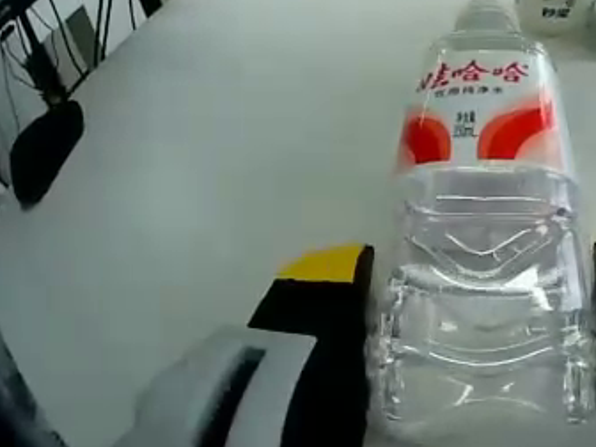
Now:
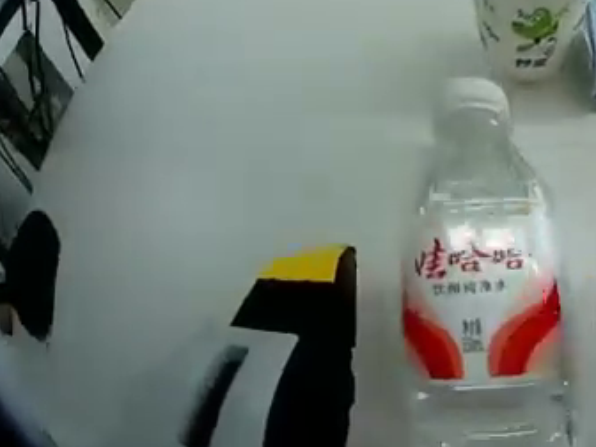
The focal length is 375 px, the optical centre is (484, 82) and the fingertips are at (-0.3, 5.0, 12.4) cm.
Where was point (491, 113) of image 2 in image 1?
[512, 17]
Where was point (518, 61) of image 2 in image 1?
[544, 10]
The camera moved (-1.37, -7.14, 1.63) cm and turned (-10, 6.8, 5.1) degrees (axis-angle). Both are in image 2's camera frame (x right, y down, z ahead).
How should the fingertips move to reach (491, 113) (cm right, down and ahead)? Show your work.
In image 1: (512, 17)
Lens distortion: small
Corrected for the turn = (512, 17) rotated by (10, -6.8, -5.1) degrees = (458, -54)
Parallax in y = -54 - 113 = -167 px
Pixels from centre = -54 - 82 = -136 px
Depth = (focal length * move down - pixels from centre * move ahead) / parallax = (375 * (-7.14) - (-136) * 1.63) / (-167) = (-2677.5 - (-221.68)) / (-167) = -2455.82 / (-167) = 14.7 cm
Right of the camera = (x - centre x) * depth / focal length = (491 - 484) * 14.7 / 375 = 0.3 cm
Down from the camera = (y - centre y) * depth / focal length = (113 - 82) * 14.7 / 375 = 1.2 cm
Offset = (right, down, depth) - fingertips = (0.3, 1.2, 14.7) - (-0.3, 5.0, 12.4) = (0.6, -3.8, 2.3) cm
Between the fingers? no
